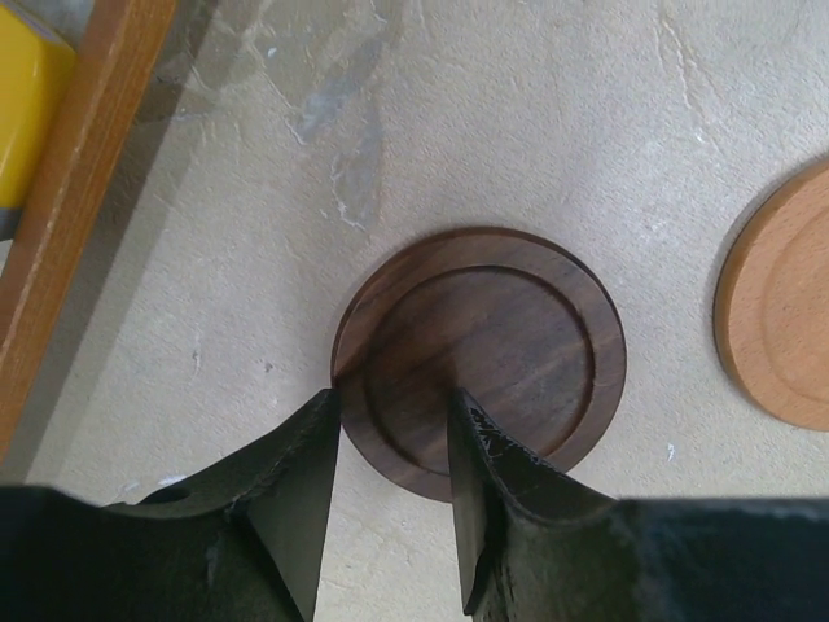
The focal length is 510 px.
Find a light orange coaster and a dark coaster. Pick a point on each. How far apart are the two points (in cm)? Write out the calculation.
Light orange coaster: at (772, 290), depth: about 14.8 cm
Dark coaster: at (490, 311), depth: about 14.7 cm
Difference across the image: about 8.5 cm
Depth difference = 14.8 - 14.7 = 0.1 cm
Distance = sqrt(difference across the image^2 + depth difference^2) = sqrt(8.5^2 + 0.1^2) = 8.5 cm
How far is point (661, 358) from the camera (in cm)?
15.9
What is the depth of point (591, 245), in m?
0.148
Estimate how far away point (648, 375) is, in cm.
16.1
